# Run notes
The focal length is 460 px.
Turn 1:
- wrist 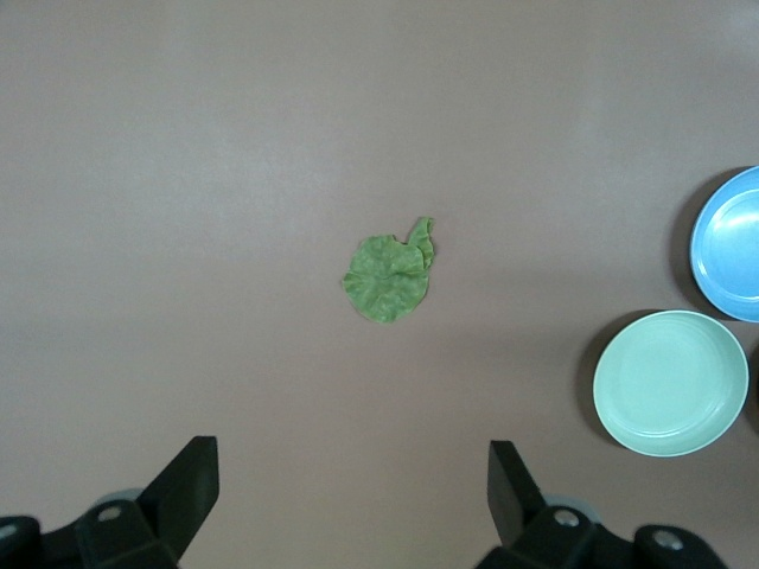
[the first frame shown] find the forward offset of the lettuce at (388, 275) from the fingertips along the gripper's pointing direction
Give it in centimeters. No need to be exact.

The lettuce at (388, 275): 44 cm.

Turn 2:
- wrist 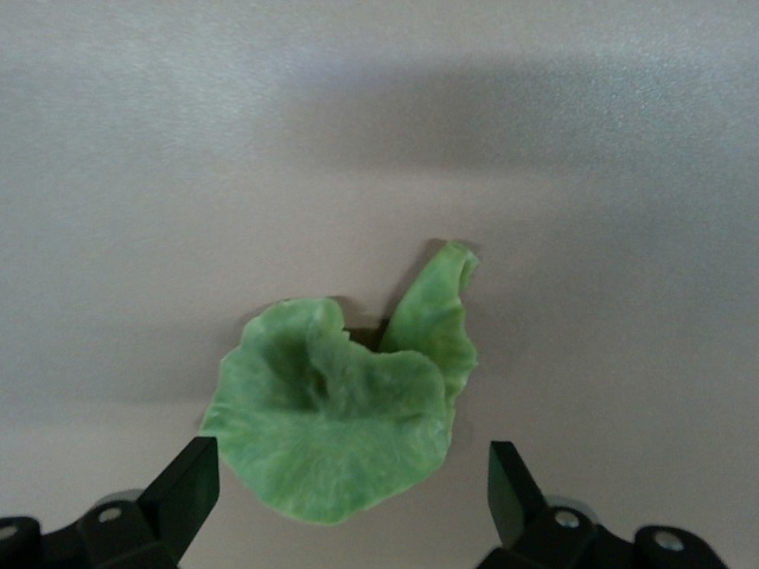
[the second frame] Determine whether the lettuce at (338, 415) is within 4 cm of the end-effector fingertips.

Yes

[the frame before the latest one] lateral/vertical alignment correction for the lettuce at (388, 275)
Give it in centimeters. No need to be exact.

Jog 2 cm to the right and 4 cm up.

